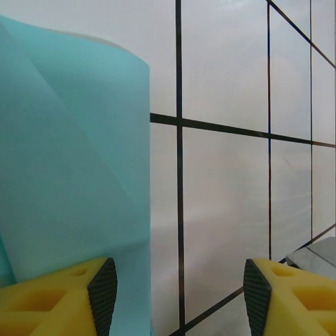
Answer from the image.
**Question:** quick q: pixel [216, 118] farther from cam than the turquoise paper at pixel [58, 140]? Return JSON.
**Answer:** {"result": true}

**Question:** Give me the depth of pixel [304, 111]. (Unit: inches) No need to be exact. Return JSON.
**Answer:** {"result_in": 10}

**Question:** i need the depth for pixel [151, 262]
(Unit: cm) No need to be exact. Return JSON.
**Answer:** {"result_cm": 12}

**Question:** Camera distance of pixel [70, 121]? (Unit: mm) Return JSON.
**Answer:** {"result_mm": 92}

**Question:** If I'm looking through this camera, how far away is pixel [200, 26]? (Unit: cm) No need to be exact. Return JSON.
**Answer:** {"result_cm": 14}

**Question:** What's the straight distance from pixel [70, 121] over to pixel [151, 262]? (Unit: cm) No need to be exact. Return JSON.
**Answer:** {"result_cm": 7}

